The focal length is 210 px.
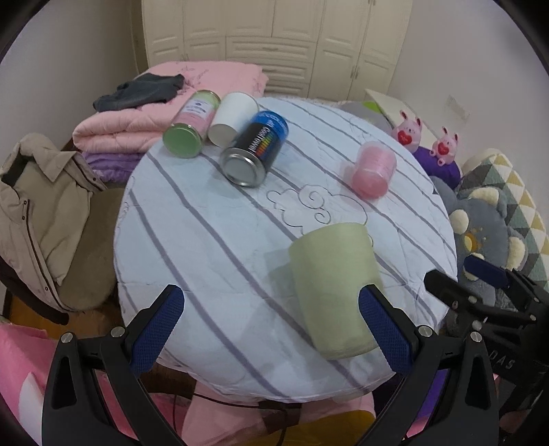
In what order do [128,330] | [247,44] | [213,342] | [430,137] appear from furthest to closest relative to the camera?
1. [247,44]
2. [430,137]
3. [213,342]
4. [128,330]

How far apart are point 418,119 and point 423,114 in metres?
1.012

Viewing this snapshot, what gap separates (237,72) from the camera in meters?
1.036

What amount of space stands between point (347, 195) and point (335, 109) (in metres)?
0.294

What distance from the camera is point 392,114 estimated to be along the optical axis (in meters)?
1.092

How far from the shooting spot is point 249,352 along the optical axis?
0.544 feet

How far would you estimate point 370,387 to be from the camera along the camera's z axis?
159 mm

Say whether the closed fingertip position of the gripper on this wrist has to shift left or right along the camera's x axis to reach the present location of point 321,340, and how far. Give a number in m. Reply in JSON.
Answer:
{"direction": "right", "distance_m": 0.041}

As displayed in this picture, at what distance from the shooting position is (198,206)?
253mm

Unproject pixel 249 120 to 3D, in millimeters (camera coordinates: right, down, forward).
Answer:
(-32, -165, 302)

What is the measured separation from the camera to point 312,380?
0.155m

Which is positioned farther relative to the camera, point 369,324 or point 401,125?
point 401,125

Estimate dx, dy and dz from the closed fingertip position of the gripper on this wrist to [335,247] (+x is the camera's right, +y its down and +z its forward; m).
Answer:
(0.051, -0.018, 0.027)

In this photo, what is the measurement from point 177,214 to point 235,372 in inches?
7.45

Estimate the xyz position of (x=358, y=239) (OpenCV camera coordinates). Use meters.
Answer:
(0.073, 0.011, 0.162)

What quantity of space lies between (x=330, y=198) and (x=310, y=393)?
237 mm

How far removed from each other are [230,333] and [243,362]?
31 mm

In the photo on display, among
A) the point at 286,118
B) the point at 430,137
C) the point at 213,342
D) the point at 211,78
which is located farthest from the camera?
the point at 430,137

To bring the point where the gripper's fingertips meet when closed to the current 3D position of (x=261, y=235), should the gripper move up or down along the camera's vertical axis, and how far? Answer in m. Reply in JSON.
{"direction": "up", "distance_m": 0.024}

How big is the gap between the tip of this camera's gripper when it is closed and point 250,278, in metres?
0.081

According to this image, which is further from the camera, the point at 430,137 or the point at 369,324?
the point at 430,137

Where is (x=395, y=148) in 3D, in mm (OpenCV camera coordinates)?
(270, -165, 375)

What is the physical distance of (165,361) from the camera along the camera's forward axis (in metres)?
0.171

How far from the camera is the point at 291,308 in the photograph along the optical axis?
193mm

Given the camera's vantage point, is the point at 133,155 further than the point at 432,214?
Yes

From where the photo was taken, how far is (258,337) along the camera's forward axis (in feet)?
0.572

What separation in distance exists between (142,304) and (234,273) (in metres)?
0.105
